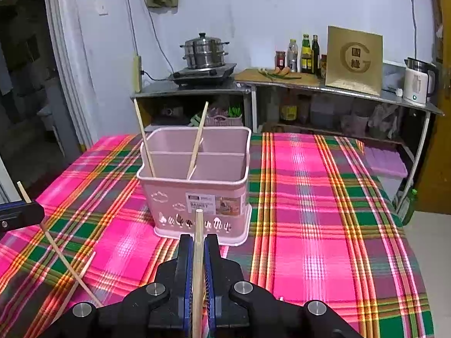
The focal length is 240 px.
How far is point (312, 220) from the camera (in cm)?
34.5
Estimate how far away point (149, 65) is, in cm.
145.2
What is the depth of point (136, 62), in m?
1.28
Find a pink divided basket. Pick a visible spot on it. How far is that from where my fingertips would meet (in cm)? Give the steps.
Where the fingertips would meet: pixel (197, 247), depth ≈ 12.9 cm
Pink divided basket: pixel (167, 202), depth ≈ 32.3 cm
Forward = object depth − fingertip depth = 32.3 − 12.9 = 19.4 cm
Right of the fingertips ≈ -4.0 cm
Down from the fingertips ≈ -1.0 cm
Total distance = √(forward² + right² + down²) = √(19.4² + (-4.0)² + (-1.0)²) = 19.8 cm
